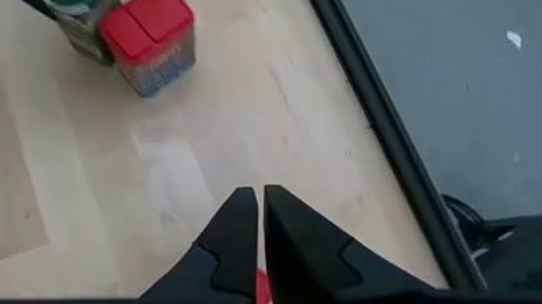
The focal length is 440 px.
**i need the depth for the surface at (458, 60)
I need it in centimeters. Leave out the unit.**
140.1

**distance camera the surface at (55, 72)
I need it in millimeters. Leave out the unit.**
378

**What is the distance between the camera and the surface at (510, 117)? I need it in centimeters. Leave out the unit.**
138.8

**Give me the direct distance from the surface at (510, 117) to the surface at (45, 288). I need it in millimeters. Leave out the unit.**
1383

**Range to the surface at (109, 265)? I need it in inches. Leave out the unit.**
13.9

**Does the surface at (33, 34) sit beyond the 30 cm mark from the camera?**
yep

